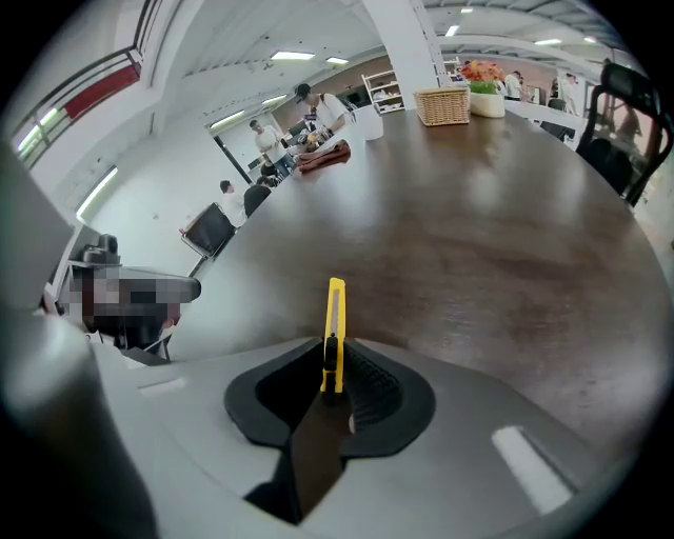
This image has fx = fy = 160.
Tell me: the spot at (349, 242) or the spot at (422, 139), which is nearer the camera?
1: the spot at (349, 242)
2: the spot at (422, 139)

1

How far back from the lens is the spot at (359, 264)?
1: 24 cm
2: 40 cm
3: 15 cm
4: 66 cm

3

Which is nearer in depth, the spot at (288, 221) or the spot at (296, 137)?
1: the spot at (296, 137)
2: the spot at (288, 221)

2

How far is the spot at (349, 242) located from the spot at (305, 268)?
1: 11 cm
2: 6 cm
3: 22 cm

2

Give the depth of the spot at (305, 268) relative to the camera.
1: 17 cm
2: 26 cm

1

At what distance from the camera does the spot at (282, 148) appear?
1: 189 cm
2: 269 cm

2

